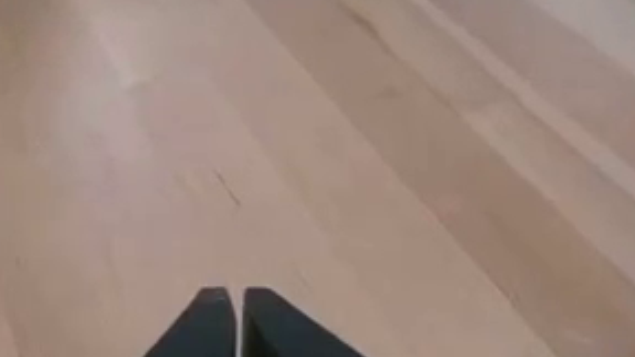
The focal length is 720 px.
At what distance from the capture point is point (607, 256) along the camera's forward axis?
0.316m

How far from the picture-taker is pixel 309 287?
297 millimetres

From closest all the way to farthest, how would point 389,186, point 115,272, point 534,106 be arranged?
point 115,272, point 389,186, point 534,106

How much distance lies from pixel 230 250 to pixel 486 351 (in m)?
0.108

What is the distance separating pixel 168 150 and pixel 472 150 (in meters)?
0.144

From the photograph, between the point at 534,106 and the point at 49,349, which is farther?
the point at 534,106

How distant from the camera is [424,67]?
40.1 cm

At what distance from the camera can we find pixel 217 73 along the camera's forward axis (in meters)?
0.393

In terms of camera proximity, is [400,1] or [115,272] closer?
[115,272]

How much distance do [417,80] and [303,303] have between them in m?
0.154

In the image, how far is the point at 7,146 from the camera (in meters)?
0.348

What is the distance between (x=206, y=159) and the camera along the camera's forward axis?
347mm

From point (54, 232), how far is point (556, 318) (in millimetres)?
210

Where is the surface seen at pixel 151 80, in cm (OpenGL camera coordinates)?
(-9.2, 5.4, -38.8)

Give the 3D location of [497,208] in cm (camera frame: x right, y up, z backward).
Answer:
(7.6, -1.3, -33.2)

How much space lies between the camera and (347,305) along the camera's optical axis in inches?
11.49

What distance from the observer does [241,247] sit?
1.014 feet

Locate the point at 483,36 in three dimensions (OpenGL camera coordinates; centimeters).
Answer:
(8.8, 7.7, -42.2)

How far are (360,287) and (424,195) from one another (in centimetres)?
6.0

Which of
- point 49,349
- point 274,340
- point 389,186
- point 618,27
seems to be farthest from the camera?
point 618,27

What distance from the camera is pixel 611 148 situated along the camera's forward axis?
0.360m

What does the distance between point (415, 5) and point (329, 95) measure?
0.097 meters

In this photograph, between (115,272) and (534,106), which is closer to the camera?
(115,272)
